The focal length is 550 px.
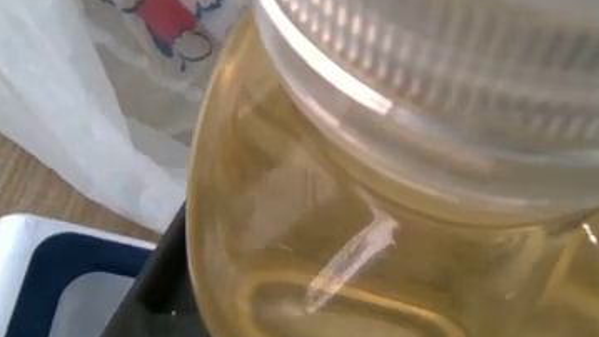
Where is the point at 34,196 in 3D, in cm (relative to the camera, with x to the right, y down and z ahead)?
(-11.2, 1.2, 24.0)

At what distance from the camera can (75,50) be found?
19.2cm

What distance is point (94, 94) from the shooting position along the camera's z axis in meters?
0.20

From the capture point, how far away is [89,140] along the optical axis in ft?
0.66

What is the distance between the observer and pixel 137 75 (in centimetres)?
29.7

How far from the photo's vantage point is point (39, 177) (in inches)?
9.63

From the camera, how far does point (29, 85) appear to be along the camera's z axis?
0.19 m

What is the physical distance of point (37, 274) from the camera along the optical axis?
0.18m

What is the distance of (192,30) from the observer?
333 mm

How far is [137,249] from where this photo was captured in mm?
197

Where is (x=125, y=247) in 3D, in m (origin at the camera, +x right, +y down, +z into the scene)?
(-0.060, 0.028, 0.195)
